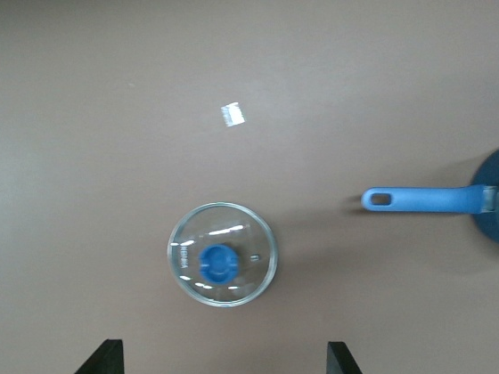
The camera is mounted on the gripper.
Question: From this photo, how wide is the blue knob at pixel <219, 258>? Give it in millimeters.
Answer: Approx. 55 mm

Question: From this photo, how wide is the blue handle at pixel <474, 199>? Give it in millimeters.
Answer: Approx. 29 mm

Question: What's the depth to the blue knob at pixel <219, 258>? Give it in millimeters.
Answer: Approx. 509 mm

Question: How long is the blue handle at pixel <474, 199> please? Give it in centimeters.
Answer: Approx. 17.2 cm

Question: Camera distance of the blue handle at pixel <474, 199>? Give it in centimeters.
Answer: Approx. 43.5 cm

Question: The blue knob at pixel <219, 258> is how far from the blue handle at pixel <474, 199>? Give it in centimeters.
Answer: Approx. 34.8 cm

